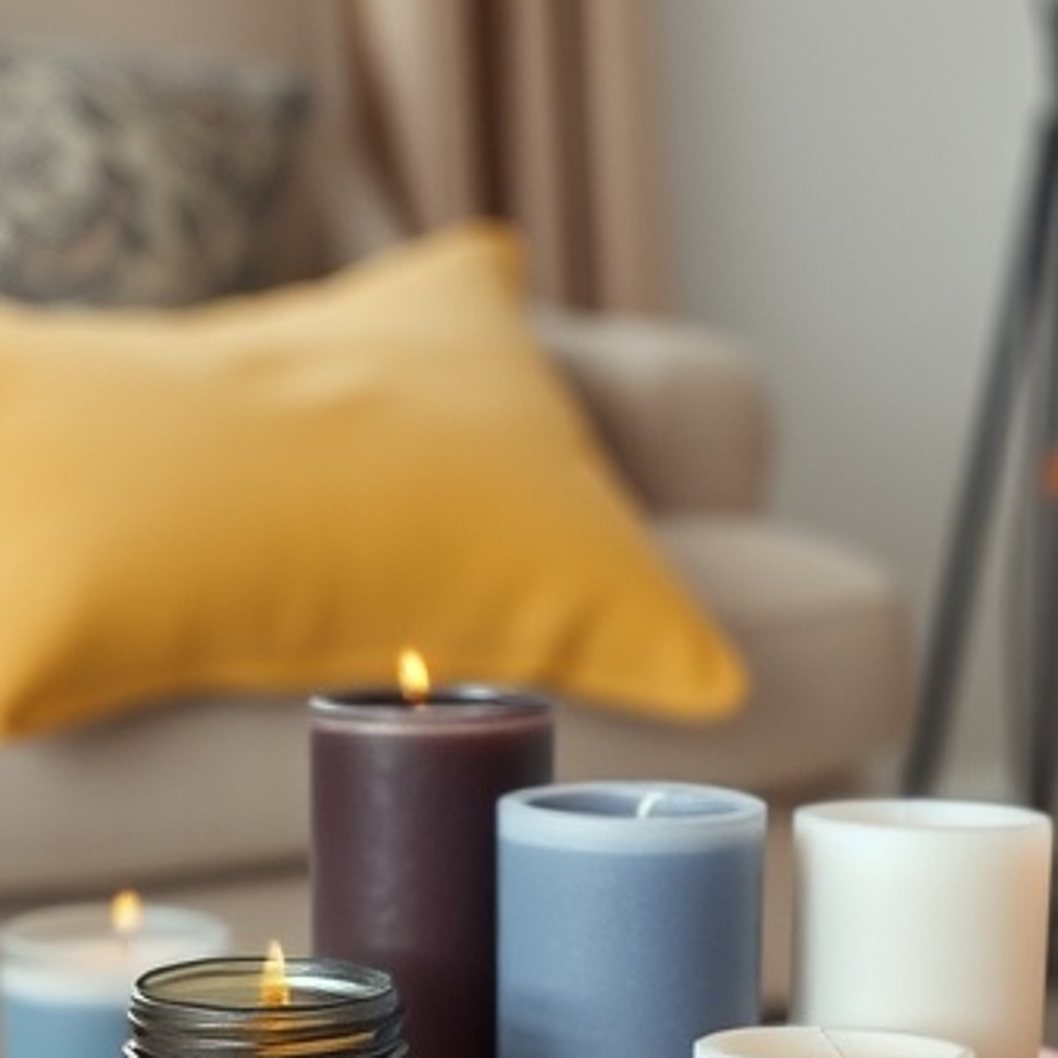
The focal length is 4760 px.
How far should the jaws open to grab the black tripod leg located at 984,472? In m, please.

0.03

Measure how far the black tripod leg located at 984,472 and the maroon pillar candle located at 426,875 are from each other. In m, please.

2.51

